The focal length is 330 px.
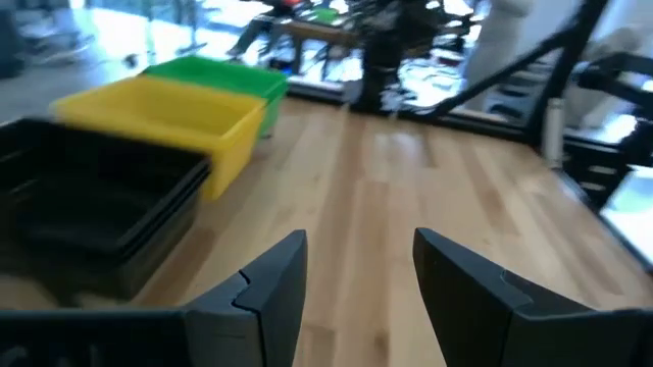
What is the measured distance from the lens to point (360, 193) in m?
0.46

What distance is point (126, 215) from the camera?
27.9 cm

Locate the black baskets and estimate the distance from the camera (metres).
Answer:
(92, 204), 0.282 metres

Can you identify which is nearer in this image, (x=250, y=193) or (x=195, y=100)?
(x=195, y=100)

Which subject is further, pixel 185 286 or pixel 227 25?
pixel 227 25

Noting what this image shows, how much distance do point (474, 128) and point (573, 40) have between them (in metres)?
0.24

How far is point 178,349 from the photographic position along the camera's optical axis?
0.120 ft

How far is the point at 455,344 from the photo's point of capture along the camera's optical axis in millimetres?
79

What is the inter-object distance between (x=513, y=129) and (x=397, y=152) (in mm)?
349

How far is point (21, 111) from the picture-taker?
230.5cm

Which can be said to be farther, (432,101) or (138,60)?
(138,60)

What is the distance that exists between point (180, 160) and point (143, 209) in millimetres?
62

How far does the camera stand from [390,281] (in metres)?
0.33

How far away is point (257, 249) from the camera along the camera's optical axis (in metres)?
0.34

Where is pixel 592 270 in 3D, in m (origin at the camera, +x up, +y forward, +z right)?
(-0.100, 0.389, 0.313)

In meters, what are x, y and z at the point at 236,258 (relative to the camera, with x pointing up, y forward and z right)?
(-0.070, 0.322, -0.091)

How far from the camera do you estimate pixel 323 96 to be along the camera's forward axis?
0.76 meters

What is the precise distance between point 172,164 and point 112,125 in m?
0.06
